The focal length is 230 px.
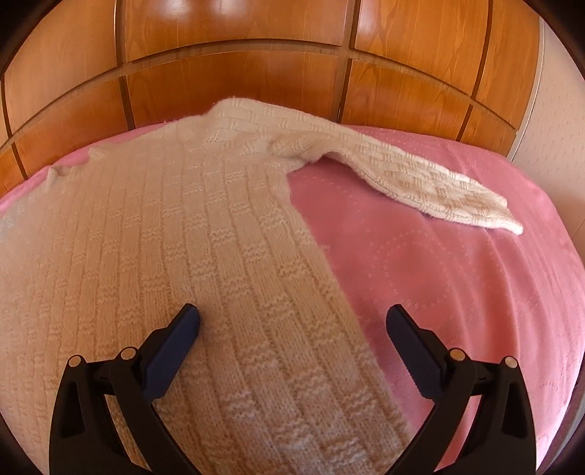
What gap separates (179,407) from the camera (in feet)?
0.24

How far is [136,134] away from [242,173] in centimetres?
29.3

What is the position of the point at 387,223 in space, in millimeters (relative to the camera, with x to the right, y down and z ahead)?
(87, -19, 194)

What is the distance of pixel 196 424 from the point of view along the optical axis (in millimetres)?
69

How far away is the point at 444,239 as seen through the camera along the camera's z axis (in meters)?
0.19

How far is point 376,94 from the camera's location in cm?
37.1

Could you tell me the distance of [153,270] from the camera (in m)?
0.12

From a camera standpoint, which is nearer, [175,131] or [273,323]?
[273,323]

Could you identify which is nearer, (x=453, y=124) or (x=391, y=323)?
(x=391, y=323)

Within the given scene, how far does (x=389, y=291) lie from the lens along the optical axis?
145 millimetres

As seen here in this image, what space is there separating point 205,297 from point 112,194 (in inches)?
6.27

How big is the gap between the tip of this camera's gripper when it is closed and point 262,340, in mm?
34

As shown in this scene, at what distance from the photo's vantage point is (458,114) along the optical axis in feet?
1.35

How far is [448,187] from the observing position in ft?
0.81

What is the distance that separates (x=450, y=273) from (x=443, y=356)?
12.4 centimetres

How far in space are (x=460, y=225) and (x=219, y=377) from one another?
0.865 ft

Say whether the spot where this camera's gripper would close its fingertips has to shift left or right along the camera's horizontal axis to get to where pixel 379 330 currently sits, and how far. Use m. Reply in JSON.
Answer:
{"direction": "right", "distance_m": 0.053}

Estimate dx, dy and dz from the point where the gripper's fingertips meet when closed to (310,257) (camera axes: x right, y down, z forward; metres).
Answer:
(0.010, -0.029, 0.004)

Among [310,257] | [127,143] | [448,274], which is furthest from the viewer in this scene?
[127,143]

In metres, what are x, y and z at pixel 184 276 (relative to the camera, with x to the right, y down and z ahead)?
(-0.063, 0.019, 0.122)

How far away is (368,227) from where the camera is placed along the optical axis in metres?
0.19

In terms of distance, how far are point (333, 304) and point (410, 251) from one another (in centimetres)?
9.9

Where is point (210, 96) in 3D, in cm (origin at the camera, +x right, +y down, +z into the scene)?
(-14.4, -26.2, 32.2)

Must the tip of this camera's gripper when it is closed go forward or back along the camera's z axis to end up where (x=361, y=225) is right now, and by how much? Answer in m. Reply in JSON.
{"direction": "forward", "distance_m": 0.059}

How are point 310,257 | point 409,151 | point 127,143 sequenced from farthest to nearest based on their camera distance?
point 409,151, point 127,143, point 310,257

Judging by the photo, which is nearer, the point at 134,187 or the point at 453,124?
the point at 134,187

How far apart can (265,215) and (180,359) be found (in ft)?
0.35
